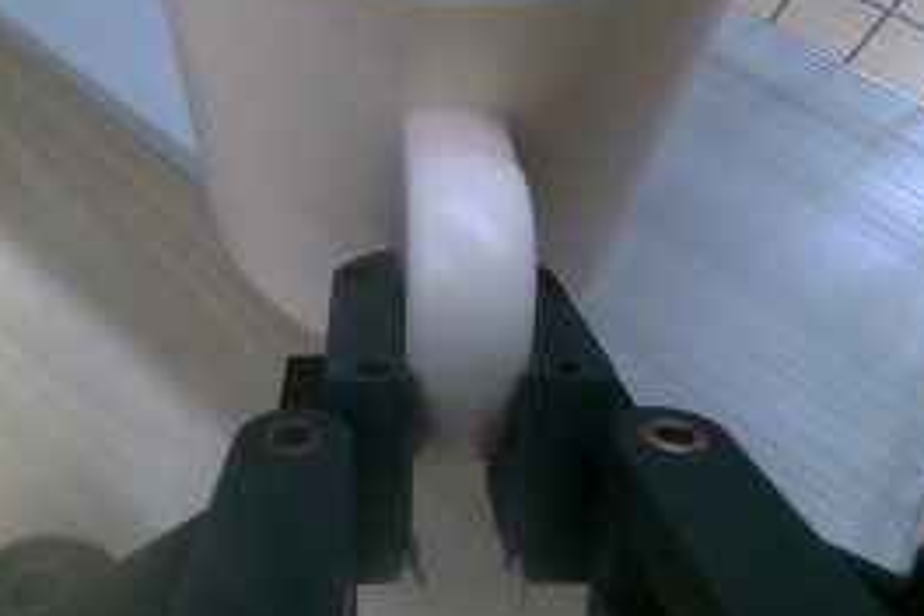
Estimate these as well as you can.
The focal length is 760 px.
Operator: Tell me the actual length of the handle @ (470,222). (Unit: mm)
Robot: 37
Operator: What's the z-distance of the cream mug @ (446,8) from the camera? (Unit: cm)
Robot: 7.1
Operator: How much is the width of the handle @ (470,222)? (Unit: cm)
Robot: 1.2
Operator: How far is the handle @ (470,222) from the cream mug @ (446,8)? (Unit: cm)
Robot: 2.0
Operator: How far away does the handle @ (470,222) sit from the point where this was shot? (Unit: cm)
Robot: 7.3
